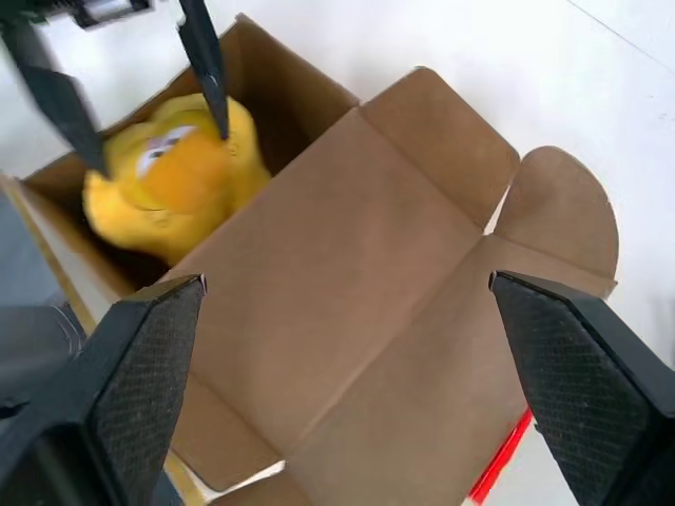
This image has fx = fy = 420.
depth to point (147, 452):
68mm
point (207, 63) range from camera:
188mm
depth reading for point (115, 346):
63mm
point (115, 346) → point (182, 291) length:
24mm
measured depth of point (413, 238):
221mm
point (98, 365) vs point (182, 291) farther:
point (182, 291)
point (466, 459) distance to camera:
182mm
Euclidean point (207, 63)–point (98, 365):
165mm
